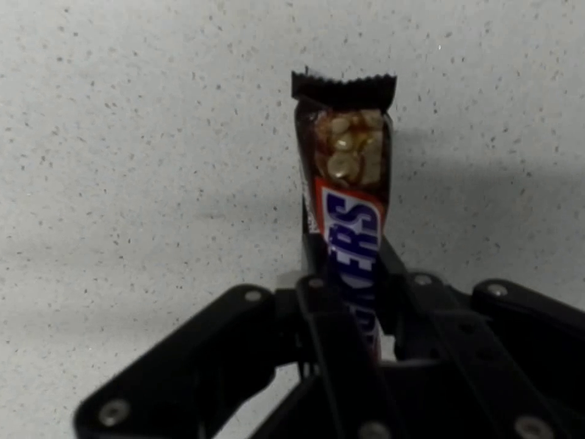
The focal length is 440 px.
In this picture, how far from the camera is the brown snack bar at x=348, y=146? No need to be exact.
14 cm
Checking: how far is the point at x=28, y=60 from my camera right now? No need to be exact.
23 cm
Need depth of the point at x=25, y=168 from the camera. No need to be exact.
25 cm
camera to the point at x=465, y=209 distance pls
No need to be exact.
28 cm
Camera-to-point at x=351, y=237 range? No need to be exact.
15 cm
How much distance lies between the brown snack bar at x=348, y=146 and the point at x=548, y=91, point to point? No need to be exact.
18 cm
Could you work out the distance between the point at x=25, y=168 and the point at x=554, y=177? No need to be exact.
31 cm
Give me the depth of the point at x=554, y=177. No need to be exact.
27 cm
